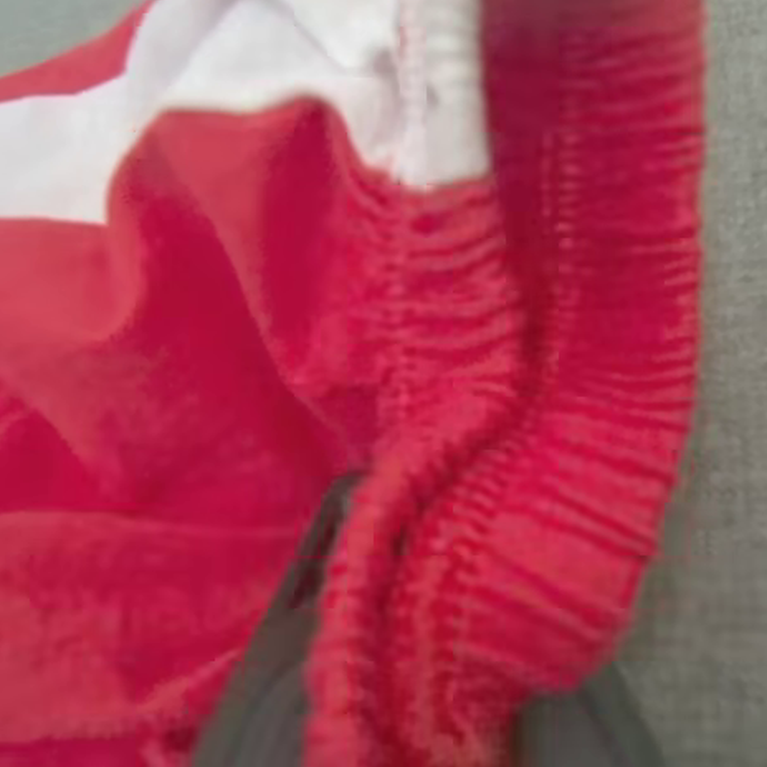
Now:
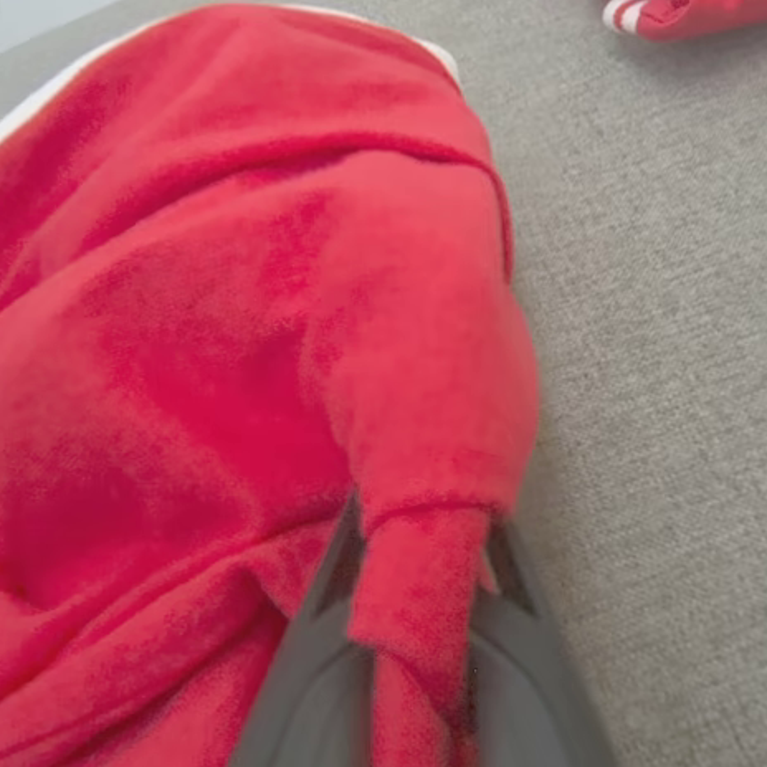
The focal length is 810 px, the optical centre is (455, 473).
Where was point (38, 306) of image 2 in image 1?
moved
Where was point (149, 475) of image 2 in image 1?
moved
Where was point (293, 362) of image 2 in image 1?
moved
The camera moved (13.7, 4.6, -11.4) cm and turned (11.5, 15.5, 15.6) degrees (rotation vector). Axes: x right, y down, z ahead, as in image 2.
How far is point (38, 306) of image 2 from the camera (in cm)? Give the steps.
Same point in image 1: it moved, so can't triangulate
Estimated depth ≈ 12.0 cm
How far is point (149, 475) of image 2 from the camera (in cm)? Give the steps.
Same point in image 1: it moved, so can't triangulate
Estimated depth ≈ 11.5 cm
